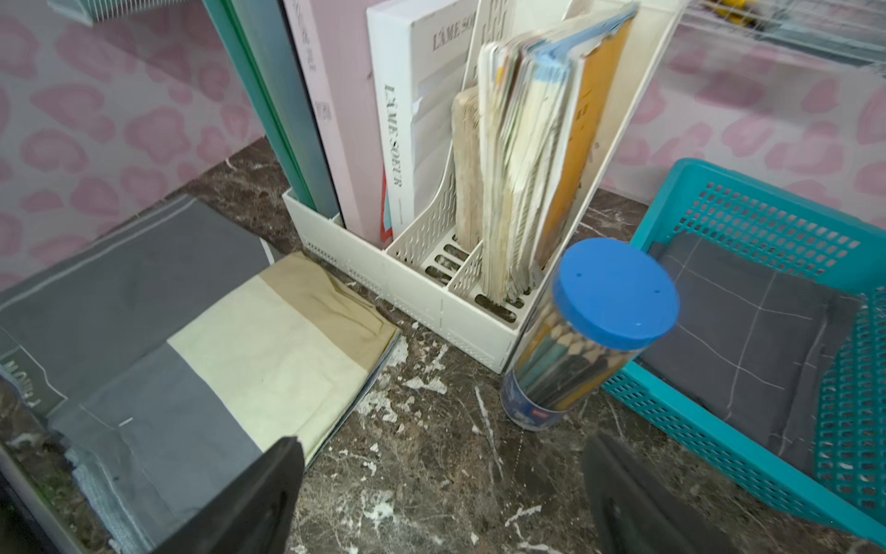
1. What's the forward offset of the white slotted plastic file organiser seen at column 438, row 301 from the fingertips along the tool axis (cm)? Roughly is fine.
22 cm more.
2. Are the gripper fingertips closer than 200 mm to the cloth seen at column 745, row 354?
nope
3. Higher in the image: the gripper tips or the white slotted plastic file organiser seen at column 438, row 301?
In the image, the white slotted plastic file organiser seen at column 438, row 301 appears higher than the gripper tips.
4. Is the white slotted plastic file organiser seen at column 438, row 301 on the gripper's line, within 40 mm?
nope
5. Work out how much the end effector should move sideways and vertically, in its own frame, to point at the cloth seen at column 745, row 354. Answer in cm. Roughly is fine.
It's 33 cm right and 13 cm down in the gripper's frame.
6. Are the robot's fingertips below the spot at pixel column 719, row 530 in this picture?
Nope.
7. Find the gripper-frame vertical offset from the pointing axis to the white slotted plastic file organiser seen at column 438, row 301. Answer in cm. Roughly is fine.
Go 8 cm down.
